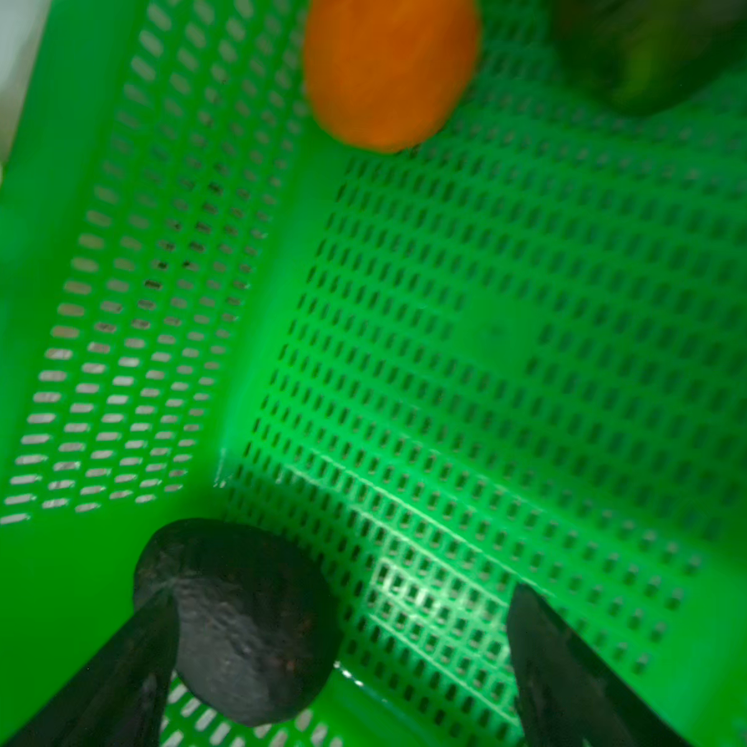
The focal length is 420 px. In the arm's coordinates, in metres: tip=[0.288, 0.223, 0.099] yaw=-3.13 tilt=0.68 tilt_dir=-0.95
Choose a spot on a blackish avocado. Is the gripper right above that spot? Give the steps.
Blackish avocado: pixel (259, 629)
Where the gripper would land: (419, 524)
Gap right in the picture ≈ -0.042 m
Gap up in the picture ≈ -0.025 m
Picture right, in the arm's axes = (cos(yaw), sin(yaw)) = (cos(-3.13), sin(-3.13)) = (-1.000, -0.012)
Picture up, in the arm's axes = (-sin(yaw), cos(yaw)) = (0.012, -1.000)
Move = gap right × picture right + gap up × picture up = -0.042 × (-1.000, -0.012) + (-0.025) × (0.012, -1.000) = (0.042, 0.026) m
Target = tip + move = (0.288, 0.223) + (0.042, 0.026) = (0.330, 0.249) m
Length of the move = √(0.042² + 0.026²) = 0.049 m
Lined up (within 0.02 m)? 0.049 ≥ 0.02, so no
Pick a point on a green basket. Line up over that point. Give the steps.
Green basket: pixel (566, 348)
Where the gripper would land: (419, 524)
Gap right in the picture ≈ 0.054 m
Gap up in the picture ≈ 0.061 m
Picture right, in the arm's axes = (cos(yaw), sin(yaw)) = (cos(-3.13), sin(-3.13)) = (-1.000, -0.012)
Picture up, in the arm's axes = (-sin(yaw), cos(yaw)) = (0.012, -1.000)
Move = gap right × picture right + gap up × picture up = 0.054 × (-1.000, -0.012) + 0.061 × (0.012, -1.000) = (-0.053, -0.062) m
Target = tip + move = (0.288, 0.223) + (-0.053, -0.062) = (0.235, 0.161) m
Length of the move = √((-0.053)² + (-0.062)²) = 0.082 m
Lined up already (within 0.02 m)? 0.082 ≥ 0.02, so no
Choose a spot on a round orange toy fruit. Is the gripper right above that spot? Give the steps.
Round orange toy fruit: pixel (388, 53)
Where the gripper would land: (419, 524)
Gap right in the picture ≈ 0.005 m (measured in the arm's xy plane; from this camera angle, the point appears left of the landing spot)
Gap up in the picture ≈ 0.144 m
Picture right, in the arm's axes = (cos(yaw), sin(yaw)) = (cos(-3.13), sin(-3.13)) = (-1.000, -0.012)
Picture up, in the arm's axes = (-sin(yaw), cos(yaw)) = (0.012, -1.000)
Move = gap right × picture right + gap up × picture up = 0.005 × (-1.000, -0.012) + 0.144 × (0.012, -1.000) = (-0.003, -0.144) m
Target = tip + move = (0.288, 0.223) + (-0.003, -0.144) = (0.285, 0.079) m
Length of the move = √((-0.003)² + (-0.144)²) = 0.144 m
Lined up (within 0.02 m)? 0.144 ≥ 0.02, so no
